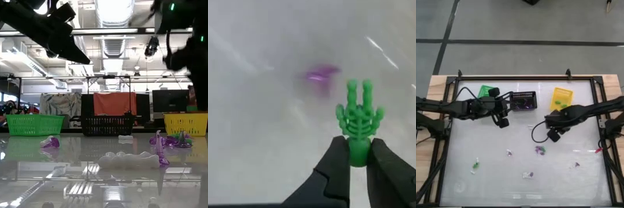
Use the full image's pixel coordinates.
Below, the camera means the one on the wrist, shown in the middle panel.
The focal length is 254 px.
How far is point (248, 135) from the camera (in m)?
0.16
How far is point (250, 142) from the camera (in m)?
0.16
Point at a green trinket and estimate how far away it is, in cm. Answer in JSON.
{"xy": [358, 117], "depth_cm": 10.1}
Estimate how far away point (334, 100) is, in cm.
16.1
